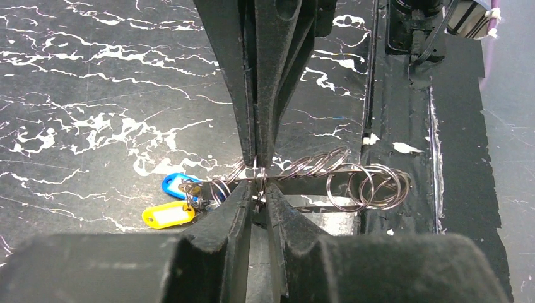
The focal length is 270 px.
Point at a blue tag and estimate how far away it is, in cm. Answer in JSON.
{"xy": [175, 179], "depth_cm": 25.6}
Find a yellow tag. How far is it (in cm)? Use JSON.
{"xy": [168, 214], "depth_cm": 24.0}
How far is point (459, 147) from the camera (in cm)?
27.4
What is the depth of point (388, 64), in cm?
32.8
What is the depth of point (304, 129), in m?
0.285
